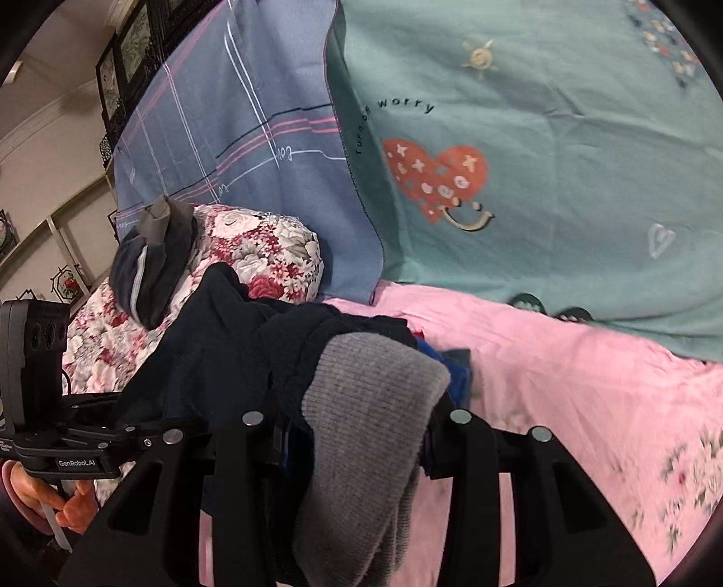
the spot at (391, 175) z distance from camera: 0.379 metres.
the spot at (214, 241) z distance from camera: 0.412 metres.
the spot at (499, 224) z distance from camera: 0.329 metres.
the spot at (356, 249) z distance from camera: 0.444 metres.
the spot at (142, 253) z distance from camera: 0.328 metres.
